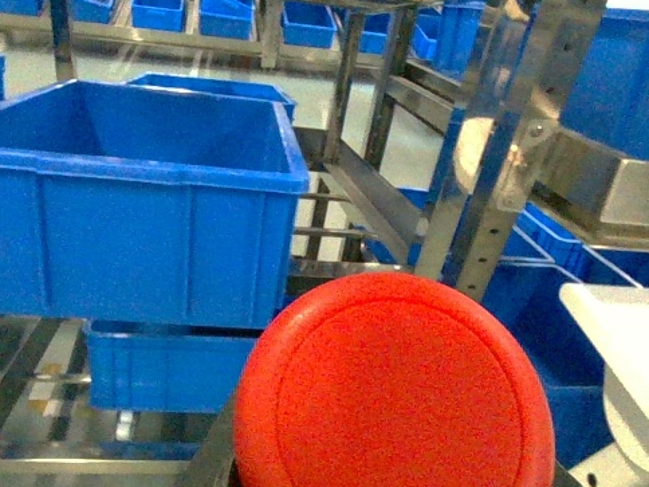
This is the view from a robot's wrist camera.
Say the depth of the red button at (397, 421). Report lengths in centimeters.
roughly 6.4 cm
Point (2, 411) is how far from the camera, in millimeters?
roughly 931 mm
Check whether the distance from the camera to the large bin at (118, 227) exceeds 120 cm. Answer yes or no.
no
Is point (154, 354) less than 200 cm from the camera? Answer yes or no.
yes
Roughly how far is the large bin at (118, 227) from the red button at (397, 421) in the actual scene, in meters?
roughly 0.474 m
